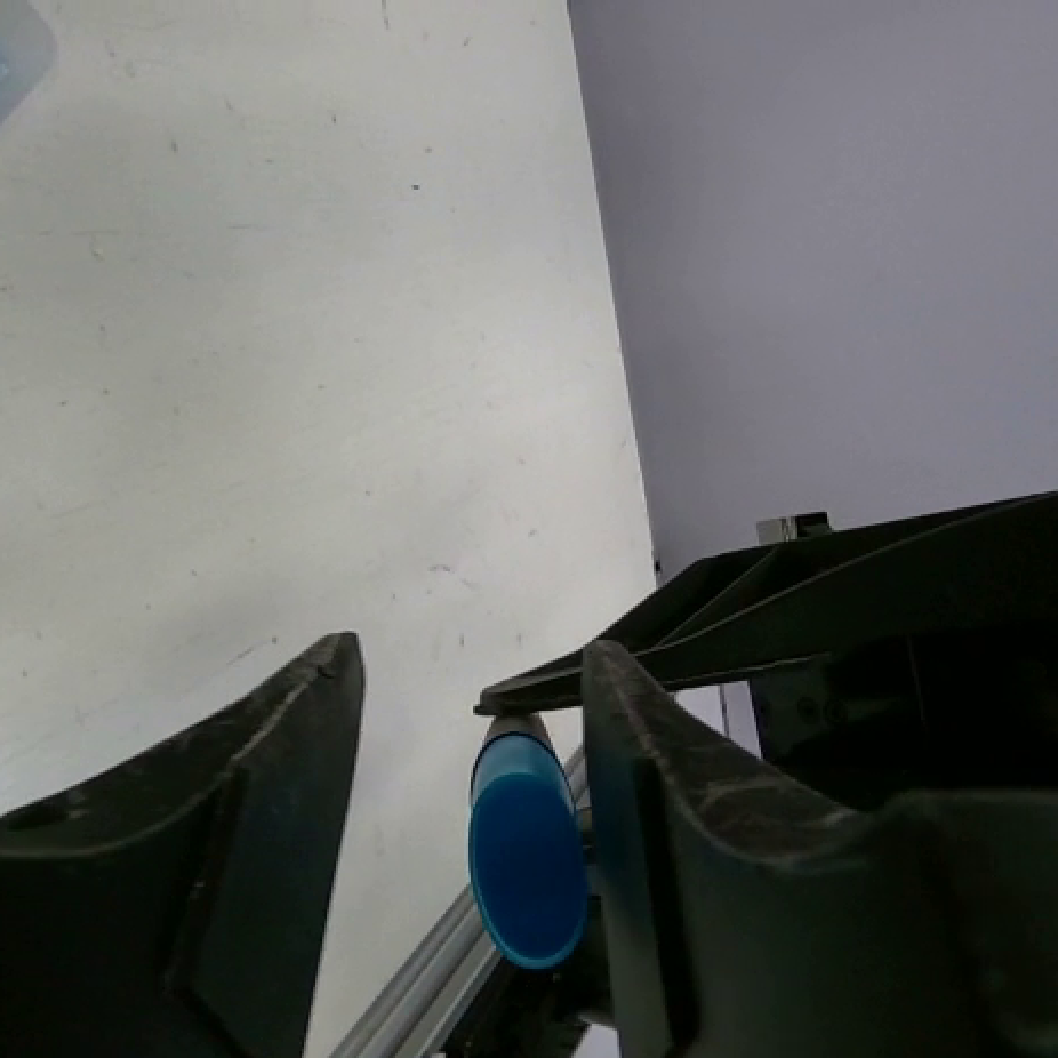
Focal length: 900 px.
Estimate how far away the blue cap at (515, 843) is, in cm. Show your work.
Physical size ≈ 1.7 cm
Edge pixels: (466, 847), (580, 840)
Apparent size = sqrt((580 - 466)^2 + (847 - 840)^2) = 114 px
Distance = focal length * physical size / apparent size = 900 * 1.7 / 114 = 13.4 cm
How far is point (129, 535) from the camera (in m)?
0.257
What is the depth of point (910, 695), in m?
0.187
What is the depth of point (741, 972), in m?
0.056
